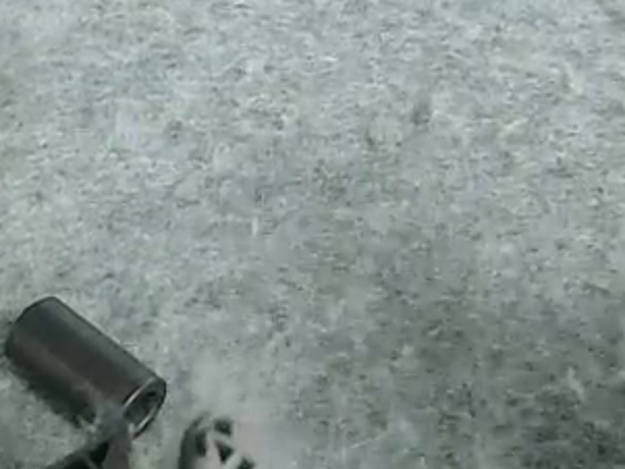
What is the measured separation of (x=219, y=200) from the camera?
0.801 feet

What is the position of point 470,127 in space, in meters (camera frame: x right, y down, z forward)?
(0.042, -0.029, 0.267)

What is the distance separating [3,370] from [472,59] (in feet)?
0.536

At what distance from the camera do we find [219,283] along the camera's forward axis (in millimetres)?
226

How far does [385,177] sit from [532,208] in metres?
0.038

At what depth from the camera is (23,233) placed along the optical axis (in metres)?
0.233

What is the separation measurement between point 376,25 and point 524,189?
76mm

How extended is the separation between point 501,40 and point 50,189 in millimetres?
141

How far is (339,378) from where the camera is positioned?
8.27 inches

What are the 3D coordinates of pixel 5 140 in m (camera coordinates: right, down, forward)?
(-0.085, -0.027, 0.254)

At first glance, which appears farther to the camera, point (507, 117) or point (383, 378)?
point (507, 117)

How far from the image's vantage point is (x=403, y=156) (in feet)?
0.847

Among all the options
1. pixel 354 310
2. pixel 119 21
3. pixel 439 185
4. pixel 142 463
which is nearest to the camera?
pixel 142 463

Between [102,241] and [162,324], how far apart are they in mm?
31

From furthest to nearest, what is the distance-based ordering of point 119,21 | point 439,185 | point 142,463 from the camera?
point 119,21, point 439,185, point 142,463

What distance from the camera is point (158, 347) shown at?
0.212m

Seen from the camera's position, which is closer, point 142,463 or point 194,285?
point 142,463

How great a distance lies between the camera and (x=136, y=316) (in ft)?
0.714

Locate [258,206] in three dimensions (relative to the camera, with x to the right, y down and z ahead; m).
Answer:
(-0.014, -0.007, 0.243)

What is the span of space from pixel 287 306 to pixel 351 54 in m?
0.096

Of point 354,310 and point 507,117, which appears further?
point 507,117

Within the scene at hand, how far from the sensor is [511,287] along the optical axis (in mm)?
231

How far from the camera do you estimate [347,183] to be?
251 mm
